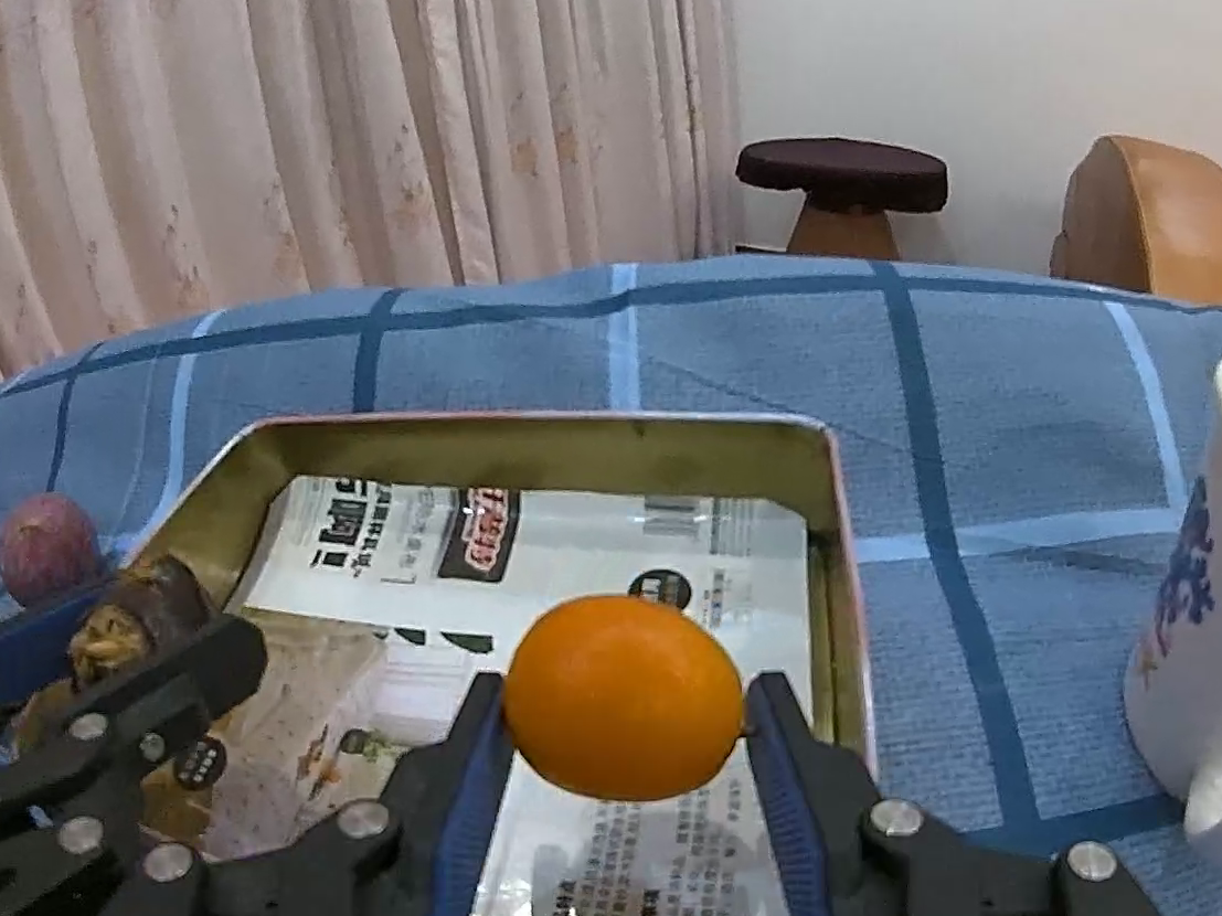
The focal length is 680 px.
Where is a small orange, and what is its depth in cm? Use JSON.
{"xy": [623, 700], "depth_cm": 10.0}
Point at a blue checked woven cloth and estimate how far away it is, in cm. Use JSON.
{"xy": [1021, 430], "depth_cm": 21.0}
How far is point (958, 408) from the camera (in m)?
0.22
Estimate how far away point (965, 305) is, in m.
0.23
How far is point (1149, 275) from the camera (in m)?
0.71
